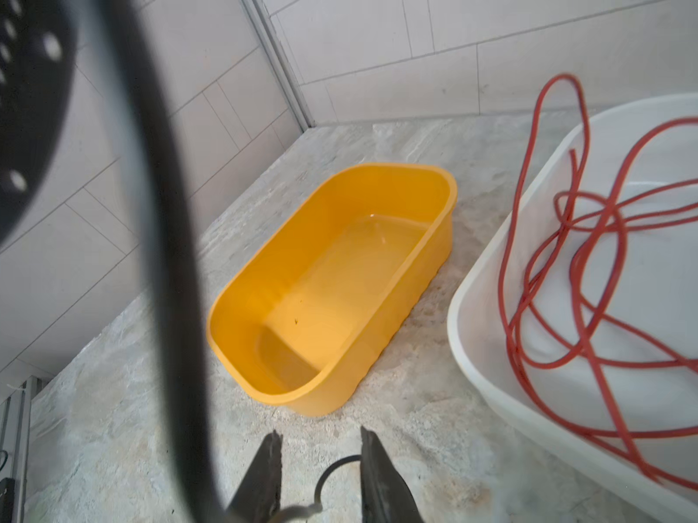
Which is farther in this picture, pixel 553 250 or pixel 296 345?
pixel 296 345

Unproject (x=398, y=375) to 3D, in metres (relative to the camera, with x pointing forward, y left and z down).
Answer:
(0.238, -0.039, 0.087)

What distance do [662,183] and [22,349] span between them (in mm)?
847

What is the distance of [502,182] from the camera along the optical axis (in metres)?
0.337

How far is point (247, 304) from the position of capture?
30.7cm

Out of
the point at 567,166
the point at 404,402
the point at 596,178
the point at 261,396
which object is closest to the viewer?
the point at 261,396

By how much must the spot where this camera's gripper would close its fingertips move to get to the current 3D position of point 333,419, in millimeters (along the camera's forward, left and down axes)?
(142, 3, 65)

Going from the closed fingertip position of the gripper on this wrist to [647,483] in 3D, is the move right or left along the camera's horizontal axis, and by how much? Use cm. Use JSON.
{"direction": "right", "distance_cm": 11.8}

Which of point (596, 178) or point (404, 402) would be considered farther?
point (596, 178)

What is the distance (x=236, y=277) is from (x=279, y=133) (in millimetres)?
499

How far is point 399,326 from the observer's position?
0.872 ft

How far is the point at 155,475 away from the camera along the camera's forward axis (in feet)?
0.837

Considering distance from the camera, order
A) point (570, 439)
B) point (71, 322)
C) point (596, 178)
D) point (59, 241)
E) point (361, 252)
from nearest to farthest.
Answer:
1. point (570, 439)
2. point (596, 178)
3. point (361, 252)
4. point (59, 241)
5. point (71, 322)

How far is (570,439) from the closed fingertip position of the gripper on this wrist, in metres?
0.109

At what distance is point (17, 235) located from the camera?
0.416m

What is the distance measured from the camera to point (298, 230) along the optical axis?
1.097ft

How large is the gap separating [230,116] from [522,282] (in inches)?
24.00

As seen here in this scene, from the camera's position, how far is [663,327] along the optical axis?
0.650 ft

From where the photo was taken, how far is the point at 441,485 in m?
0.183

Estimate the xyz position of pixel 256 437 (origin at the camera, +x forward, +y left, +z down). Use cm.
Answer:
(24.5, 8.3, 14.6)

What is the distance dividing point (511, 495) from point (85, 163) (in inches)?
26.42

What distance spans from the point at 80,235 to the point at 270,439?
597 millimetres

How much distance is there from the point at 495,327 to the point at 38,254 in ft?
2.155

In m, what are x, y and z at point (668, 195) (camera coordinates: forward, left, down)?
(0.253, -0.239, -0.046)

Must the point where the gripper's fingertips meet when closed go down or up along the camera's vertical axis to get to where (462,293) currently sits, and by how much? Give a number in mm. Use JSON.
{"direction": "up", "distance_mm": 37}

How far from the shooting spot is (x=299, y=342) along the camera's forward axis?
292 mm

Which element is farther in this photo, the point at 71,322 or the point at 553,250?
the point at 71,322
